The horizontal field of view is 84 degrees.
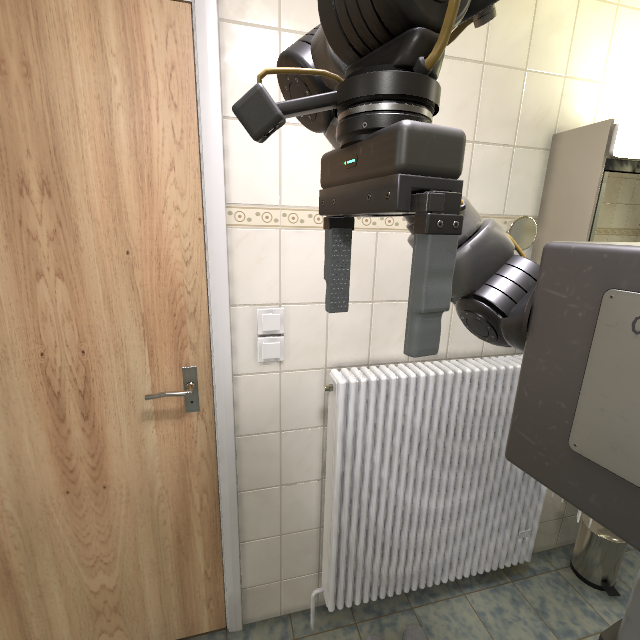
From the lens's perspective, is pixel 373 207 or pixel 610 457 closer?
pixel 373 207

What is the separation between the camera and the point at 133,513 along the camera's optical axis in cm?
112.5

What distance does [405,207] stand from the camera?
0.645 feet

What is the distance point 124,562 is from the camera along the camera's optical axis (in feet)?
3.811

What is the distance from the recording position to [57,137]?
32.68 inches

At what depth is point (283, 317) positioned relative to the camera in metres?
1.071

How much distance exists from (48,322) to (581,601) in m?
2.229

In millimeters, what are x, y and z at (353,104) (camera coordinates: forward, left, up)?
(217, -21, 133)

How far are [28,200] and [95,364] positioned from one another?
439mm

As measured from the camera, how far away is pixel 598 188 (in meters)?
1.018

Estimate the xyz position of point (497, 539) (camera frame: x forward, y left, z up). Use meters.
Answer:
(1.411, -0.711, -0.880)

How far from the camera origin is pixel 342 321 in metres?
1.131

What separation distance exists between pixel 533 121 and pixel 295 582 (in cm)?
183.8

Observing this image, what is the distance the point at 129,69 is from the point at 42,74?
184 mm

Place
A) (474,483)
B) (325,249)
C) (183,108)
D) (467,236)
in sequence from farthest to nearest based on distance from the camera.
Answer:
1. (474,483)
2. (183,108)
3. (467,236)
4. (325,249)

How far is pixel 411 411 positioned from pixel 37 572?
1272mm

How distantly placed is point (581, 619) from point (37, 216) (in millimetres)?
2330

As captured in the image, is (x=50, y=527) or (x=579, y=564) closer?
(x=50, y=527)

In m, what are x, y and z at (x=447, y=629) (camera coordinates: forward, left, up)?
(1.361, -0.493, -1.197)

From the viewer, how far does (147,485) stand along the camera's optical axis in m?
1.112

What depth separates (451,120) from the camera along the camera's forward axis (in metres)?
1.051

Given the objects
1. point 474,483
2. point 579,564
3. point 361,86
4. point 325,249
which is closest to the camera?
point 361,86

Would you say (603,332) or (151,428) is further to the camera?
(151,428)
